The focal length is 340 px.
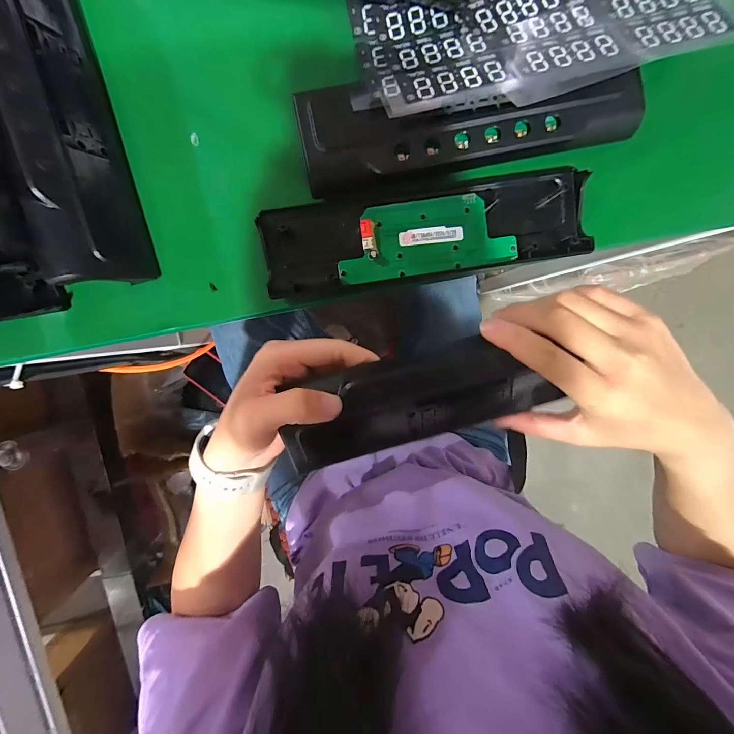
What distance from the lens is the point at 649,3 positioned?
24.8 centimetres

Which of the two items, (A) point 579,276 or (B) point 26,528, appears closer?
(A) point 579,276

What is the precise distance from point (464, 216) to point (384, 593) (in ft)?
0.908

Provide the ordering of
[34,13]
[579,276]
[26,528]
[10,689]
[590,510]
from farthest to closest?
1. [590,510]
2. [26,528]
3. [579,276]
4. [10,689]
5. [34,13]

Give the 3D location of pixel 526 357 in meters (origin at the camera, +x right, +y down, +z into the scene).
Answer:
(0.096, -0.006, 0.207)

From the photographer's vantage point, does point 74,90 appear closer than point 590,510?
Yes

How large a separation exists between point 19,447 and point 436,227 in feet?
3.213

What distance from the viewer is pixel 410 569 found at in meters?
0.245

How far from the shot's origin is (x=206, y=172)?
266 millimetres

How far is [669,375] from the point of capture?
20.3 cm

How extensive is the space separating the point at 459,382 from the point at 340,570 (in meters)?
0.166

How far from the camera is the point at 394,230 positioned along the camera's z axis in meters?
0.264

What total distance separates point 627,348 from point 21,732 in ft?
2.148

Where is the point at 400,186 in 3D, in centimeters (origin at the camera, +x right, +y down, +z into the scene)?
(2.5, -13.5, 25.7)

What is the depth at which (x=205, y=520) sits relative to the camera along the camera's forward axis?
0.274 m

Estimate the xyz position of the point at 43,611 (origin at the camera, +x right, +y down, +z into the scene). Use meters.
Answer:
(-0.776, 0.586, 0.825)

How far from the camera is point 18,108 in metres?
0.200

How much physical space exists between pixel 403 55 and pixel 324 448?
0.284 meters

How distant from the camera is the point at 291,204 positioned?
26.6cm

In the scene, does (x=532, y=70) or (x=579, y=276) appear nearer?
(x=532, y=70)

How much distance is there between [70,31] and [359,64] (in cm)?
19.5

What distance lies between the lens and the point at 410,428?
0.239m

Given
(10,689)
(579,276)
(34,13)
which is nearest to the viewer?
(34,13)
